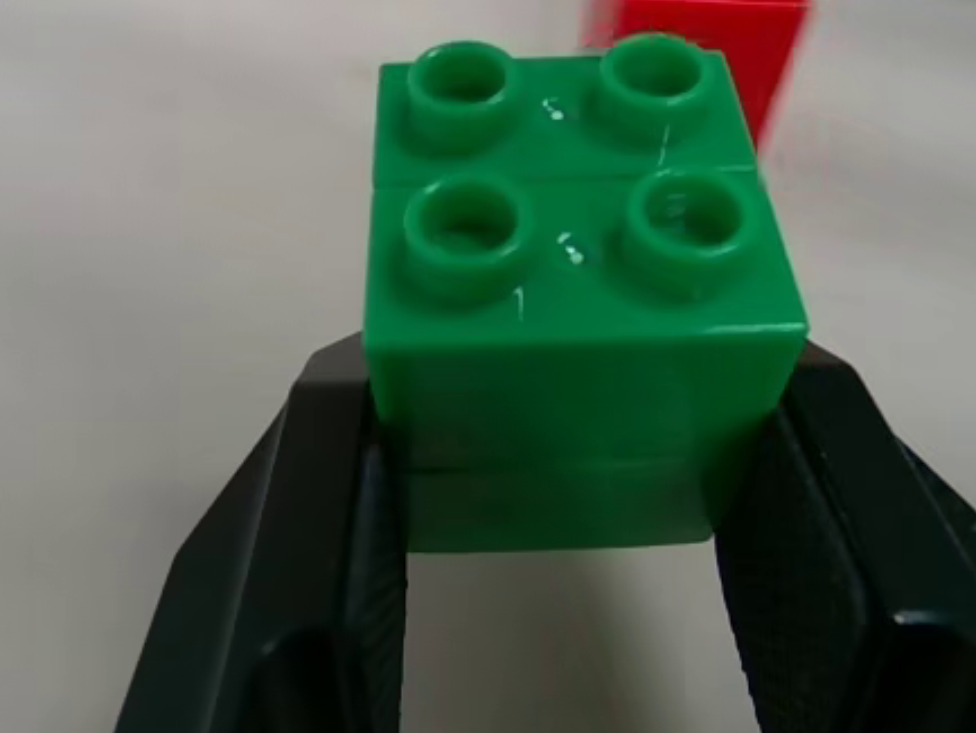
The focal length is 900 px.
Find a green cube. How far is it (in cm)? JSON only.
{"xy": [587, 312], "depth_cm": 6.8}
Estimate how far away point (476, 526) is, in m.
0.09
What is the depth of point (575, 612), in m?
0.09
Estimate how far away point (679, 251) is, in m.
0.07
